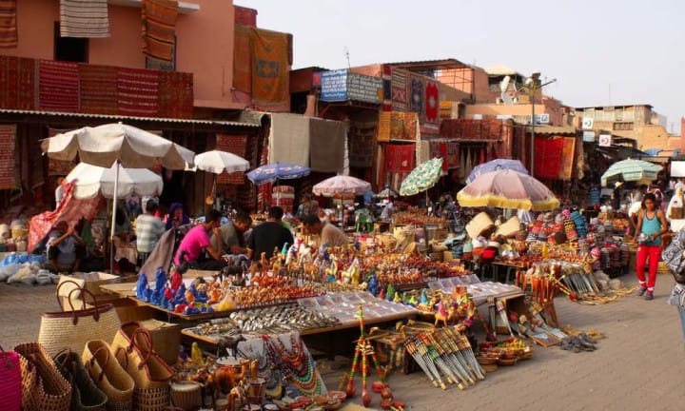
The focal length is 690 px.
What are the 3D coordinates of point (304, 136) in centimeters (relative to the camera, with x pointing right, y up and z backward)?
(-92, 168, -1681)

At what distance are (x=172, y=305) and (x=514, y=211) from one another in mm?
13362

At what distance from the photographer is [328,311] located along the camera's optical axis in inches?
251

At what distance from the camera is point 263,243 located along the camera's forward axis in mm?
8359

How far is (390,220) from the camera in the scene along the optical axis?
17.0 metres

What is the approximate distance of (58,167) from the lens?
45.4 ft

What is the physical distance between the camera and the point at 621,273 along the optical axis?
13.1 metres

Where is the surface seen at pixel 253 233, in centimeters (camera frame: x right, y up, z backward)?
(-110, -35, -852)

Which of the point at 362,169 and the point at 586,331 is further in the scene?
the point at 362,169

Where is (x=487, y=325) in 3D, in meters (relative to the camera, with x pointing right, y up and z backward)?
(1.59, -1.32, -7.54)

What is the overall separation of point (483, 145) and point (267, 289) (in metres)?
18.0

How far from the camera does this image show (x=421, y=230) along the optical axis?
13.0m

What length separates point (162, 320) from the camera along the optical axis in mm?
6207

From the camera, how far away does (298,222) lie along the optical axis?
14359mm

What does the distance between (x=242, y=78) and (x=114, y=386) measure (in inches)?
613

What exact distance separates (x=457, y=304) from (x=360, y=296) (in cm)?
97

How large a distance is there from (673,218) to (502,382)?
12.2m

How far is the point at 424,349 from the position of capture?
5.88 m

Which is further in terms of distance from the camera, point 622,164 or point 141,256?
point 622,164

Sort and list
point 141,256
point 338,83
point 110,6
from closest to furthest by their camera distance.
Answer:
point 141,256 < point 110,6 < point 338,83

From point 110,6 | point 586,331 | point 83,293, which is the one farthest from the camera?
point 110,6

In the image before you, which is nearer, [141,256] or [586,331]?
[586,331]

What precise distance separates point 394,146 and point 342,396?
15.8m
